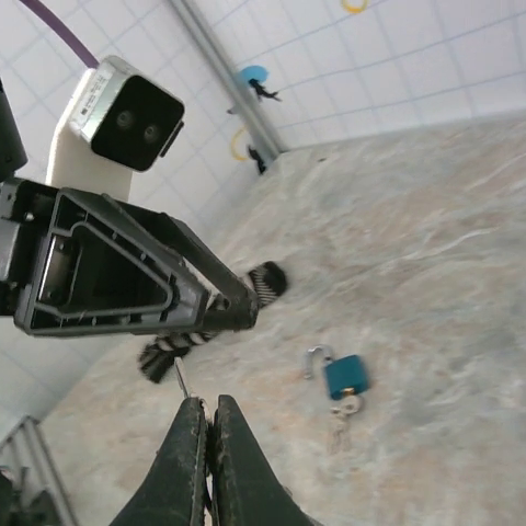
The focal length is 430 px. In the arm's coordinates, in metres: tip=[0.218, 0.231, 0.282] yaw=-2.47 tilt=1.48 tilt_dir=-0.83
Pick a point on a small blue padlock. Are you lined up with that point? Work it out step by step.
Small blue padlock: at (344, 373)
Spot straight below the gripper: below the picture
Offset right in the picture: about -0.025 m
Offset up in the picture: about 0.226 m
Picture right, in the arm's axes = (cos(yaw), sin(yaw)) = (cos(-2.47), sin(-2.47)) = (-0.783, -0.622)
Picture up, in the arm's axes = (-sin(yaw), cos(yaw)) = (0.622, -0.783)
Move = offset right * picture right + offset up * picture up = -0.025 * (-0.783, -0.622) + 0.226 * (0.622, -0.783) = (0.160, -0.161) m
Goal = tip + move = (0.218, 0.231) + (0.160, -0.161) = (0.378, 0.070) m
Length of the move = sqrt(0.160^2 + (-0.161)^2) = 0.227 m
Lined up (within 0.02 m)? 0.227 >= 0.02, so no
